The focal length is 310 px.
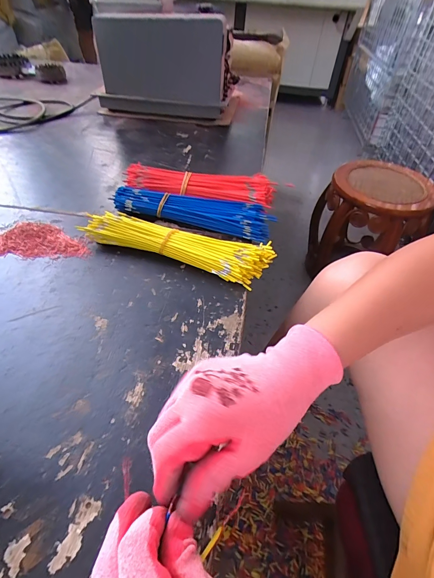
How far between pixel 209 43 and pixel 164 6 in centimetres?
15.9

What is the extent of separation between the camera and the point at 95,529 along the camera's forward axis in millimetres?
233

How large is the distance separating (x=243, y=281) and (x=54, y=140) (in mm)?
603

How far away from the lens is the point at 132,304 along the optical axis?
1.257 ft

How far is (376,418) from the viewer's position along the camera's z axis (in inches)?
15.85

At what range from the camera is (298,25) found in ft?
7.060

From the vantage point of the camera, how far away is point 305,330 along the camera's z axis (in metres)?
0.247

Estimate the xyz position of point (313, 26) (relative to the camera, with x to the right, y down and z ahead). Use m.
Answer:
(0.657, -1.794, 2.123)

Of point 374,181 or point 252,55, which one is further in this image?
point 252,55

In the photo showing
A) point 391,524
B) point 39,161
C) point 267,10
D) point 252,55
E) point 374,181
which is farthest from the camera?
point 267,10

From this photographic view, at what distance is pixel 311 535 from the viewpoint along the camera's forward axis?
0.675 meters

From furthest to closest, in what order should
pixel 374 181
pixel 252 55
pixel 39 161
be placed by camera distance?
pixel 252 55 > pixel 374 181 > pixel 39 161

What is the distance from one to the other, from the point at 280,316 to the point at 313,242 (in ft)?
1.092

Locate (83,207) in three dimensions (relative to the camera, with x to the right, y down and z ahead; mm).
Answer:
(-225, -137, 525)

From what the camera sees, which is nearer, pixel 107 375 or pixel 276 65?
pixel 107 375

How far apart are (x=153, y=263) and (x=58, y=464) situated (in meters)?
0.256

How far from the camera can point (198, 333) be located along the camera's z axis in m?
0.355

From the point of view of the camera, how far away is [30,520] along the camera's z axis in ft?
0.777

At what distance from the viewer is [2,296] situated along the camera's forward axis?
15.29 inches

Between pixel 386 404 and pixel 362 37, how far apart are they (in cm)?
254.6

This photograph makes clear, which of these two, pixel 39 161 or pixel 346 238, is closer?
pixel 39 161

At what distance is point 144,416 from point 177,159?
20.91 inches

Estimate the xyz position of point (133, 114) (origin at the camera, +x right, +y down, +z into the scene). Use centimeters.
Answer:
(-21.8, -45.6, 81.3)
